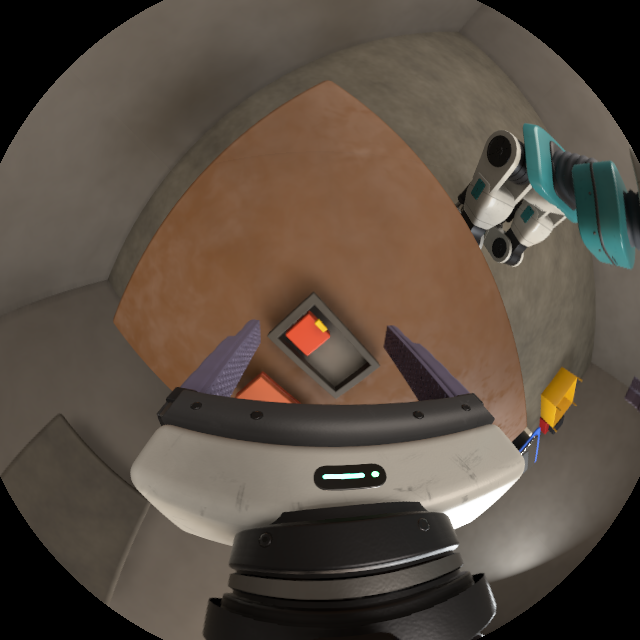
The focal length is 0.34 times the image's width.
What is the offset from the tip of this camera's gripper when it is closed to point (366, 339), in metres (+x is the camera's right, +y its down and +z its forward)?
(0.054, 0.010, 0.051)

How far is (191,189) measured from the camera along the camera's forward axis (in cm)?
19.6

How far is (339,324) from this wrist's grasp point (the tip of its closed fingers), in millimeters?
32

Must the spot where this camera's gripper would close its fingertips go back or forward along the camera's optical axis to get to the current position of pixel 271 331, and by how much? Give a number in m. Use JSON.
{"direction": "forward", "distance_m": 0.027}

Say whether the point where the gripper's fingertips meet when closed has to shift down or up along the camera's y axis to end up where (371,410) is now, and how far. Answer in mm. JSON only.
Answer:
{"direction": "down", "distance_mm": 19}

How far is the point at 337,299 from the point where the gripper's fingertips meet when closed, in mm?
54

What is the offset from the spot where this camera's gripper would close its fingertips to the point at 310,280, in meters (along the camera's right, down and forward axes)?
(-0.014, -0.058, 0.028)

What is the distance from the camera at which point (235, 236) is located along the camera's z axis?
0.218 meters

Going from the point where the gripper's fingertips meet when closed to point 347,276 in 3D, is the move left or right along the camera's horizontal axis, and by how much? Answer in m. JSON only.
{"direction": "right", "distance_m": 0.027}

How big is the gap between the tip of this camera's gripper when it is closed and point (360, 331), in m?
0.066

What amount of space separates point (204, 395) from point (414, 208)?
0.262m

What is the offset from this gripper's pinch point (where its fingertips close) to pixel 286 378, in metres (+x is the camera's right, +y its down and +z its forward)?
(-0.048, 0.063, 0.066)

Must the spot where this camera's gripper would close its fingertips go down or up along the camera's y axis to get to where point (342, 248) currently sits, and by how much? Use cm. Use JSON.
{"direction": "up", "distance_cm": 9.2}

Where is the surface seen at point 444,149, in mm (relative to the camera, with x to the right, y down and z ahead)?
(705, -965, 797)

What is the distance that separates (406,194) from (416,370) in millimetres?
196

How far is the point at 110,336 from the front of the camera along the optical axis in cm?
81.8

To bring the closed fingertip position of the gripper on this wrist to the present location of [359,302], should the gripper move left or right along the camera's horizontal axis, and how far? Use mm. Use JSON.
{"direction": "right", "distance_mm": 42}

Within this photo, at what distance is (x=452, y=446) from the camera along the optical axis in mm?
51

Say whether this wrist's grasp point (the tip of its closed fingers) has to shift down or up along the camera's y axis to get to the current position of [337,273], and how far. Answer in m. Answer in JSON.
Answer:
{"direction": "up", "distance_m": 0.065}

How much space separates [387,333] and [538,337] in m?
2.085
